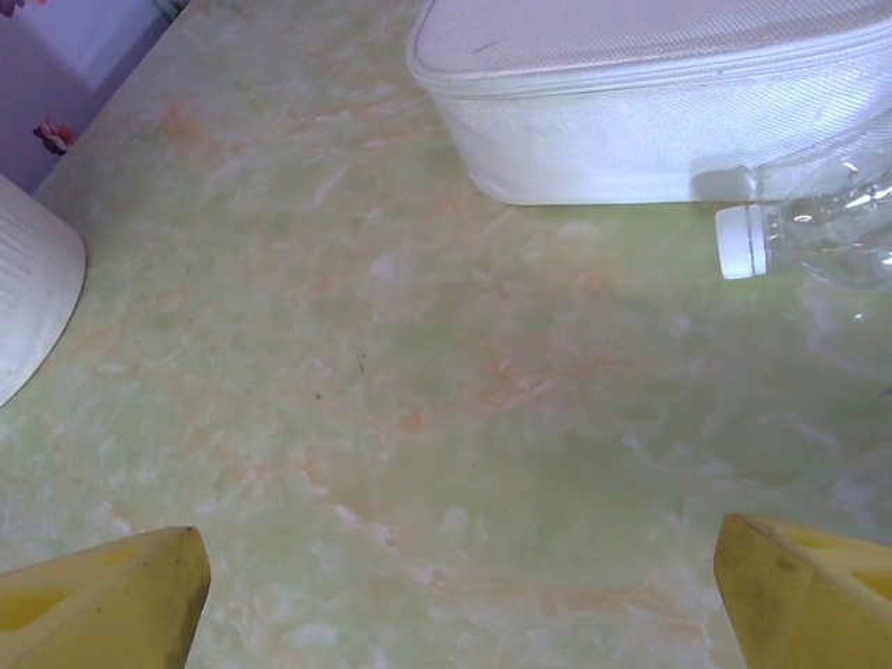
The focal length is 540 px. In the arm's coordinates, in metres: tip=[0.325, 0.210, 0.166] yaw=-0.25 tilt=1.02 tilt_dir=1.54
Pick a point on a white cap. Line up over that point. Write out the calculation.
White cap: at (740, 243)
Where the gripper would land: (593, 613)
Gap right in the picture ≈ 0.089 m
Gap up in the picture ≈ 0.136 m
Picture right, in the arm's axes = (cos(yaw), sin(yaw)) = (cos(-0.25), sin(-0.25)) = (0.969, -0.247)
Picture up, in the arm's axes = (-sin(yaw), cos(yaw)) = (0.247, 0.969)
Move = gap right × picture right + gap up × picture up = 0.089 × (0.969, -0.247) + 0.136 × (0.247, 0.969) = (0.120, 0.110) m
Goal = tip + move = (0.325, 0.210) + (0.120, 0.110) = (0.445, 0.320) m
Distance to move = √(0.120² + 0.110²) = 0.163 m
Lined up before moving (within 0.02 m)? 0.163 ≥ 0.02, so no
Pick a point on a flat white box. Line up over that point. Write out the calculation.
Flat white box: at (627, 98)
Where the gripper would land: (593, 613)
Gap right in the picture ≈ 0.056 m
Gap up in the picture ≈ 0.189 m
Picture right, in the arm's axes = (cos(yaw), sin(yaw)) = (cos(-0.25), sin(-0.25)) = (0.969, -0.247)
Picture up, in the arm's axes = (-sin(yaw), cos(yaw)) = (0.247, 0.969)
Move = gap right × picture right + gap up × picture up = 0.056 × (0.969, -0.247) + 0.189 × (0.247, 0.969) = (0.101, 0.169) m
Goal = tip + move = (0.325, 0.210) + (0.101, 0.169) = (0.426, 0.379) m
Distance to move = √(0.101² + 0.169²) = 0.197 m
Lined up before moving (within 0.02 m)? 0.197 ≥ 0.02, so no
